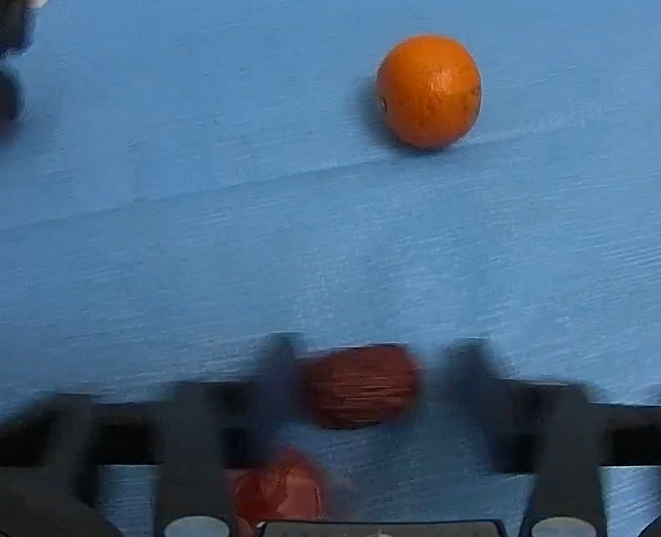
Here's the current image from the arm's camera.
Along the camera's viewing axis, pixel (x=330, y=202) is 19.1 centimeters out.
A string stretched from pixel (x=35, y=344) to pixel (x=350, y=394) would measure 9.6 centimeters.
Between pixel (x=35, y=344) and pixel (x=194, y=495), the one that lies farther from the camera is pixel (x=35, y=344).
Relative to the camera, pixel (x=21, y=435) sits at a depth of 8.0 centimeters.
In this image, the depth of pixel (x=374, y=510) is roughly 14.2 centimeters.
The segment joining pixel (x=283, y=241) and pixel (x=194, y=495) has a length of 12.2 centimeters.
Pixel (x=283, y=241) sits 18.5 centimeters from the camera.
